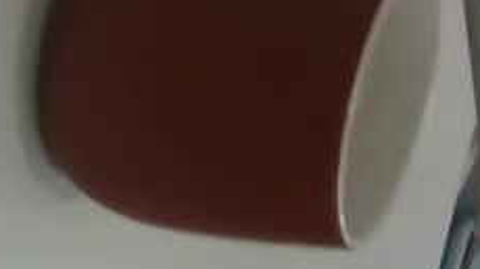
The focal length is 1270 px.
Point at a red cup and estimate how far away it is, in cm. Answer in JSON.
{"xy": [241, 49], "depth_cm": 30.8}
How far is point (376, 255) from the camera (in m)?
0.726
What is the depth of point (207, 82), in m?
0.311
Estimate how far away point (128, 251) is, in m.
0.429
